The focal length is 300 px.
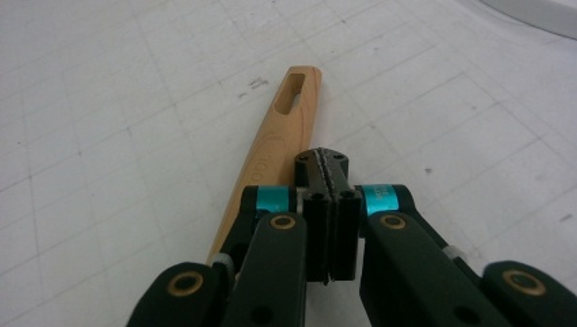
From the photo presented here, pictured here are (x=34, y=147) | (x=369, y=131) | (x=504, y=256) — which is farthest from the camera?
(x=34, y=147)

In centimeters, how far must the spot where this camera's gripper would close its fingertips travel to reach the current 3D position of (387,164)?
2.9

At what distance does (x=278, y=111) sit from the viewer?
107 mm

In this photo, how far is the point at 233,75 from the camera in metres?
0.14

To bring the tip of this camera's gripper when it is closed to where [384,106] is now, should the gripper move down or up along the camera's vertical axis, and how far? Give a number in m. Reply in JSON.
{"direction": "up", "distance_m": 0.030}

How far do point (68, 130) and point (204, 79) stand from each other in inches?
2.78

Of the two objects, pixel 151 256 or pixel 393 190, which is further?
pixel 151 256

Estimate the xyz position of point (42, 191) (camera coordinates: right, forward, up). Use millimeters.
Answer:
(-108, 129, -13)

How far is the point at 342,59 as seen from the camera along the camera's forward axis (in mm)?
139

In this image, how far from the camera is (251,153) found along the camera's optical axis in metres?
0.10

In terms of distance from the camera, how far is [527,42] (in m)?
0.13

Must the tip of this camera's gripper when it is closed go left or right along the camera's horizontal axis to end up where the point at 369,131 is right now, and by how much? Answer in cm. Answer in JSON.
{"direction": "right", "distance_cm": 2.4}

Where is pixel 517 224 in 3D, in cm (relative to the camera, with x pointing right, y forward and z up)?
(7.6, 9.7, -2.0)

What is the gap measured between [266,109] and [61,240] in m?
0.10

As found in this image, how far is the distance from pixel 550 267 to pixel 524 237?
10mm

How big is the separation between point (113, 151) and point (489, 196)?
15.3 centimetres

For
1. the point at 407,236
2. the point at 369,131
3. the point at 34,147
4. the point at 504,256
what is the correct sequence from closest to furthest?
the point at 407,236
the point at 504,256
the point at 369,131
the point at 34,147

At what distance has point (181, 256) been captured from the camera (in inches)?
4.26

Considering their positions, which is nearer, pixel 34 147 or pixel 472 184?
pixel 472 184

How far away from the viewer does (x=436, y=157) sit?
0.365 ft

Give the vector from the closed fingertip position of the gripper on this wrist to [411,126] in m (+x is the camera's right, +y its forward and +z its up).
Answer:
(0.041, 0.006, 0.021)

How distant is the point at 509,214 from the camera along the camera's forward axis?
0.324 ft

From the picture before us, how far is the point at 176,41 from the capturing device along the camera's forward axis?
160 millimetres

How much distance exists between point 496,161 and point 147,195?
0.444 feet

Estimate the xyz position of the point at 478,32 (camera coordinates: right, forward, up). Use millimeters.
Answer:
(88, 136, 61)

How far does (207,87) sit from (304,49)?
0.05m

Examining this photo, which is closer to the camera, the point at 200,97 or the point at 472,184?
the point at 472,184
